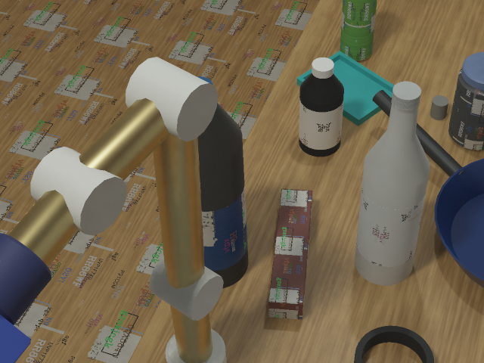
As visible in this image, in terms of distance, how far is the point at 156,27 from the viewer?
8.277 ft

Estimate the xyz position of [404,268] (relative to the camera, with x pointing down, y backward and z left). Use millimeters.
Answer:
(110, -1123, -207)

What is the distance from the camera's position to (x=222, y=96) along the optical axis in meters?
2.314

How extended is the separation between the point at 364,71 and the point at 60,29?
1.357 metres

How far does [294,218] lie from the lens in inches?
46.31

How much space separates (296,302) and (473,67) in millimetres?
422

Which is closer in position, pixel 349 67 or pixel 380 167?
pixel 380 167

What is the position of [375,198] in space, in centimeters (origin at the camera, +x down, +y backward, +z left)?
(2.0, -103.0, -15.6)

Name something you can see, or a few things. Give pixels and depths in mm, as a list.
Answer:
- box [290,255]: 1134 mm

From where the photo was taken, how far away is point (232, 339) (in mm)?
1093

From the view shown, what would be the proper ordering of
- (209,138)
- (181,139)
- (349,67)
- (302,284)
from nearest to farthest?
(181,139), (209,138), (302,284), (349,67)

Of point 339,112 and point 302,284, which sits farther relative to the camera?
point 339,112

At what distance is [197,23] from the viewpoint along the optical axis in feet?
8.294

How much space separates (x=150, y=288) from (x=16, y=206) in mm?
1212

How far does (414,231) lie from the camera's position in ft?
3.527

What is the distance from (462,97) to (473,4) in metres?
0.364

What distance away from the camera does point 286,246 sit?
1.145 metres

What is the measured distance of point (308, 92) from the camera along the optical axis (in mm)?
1226
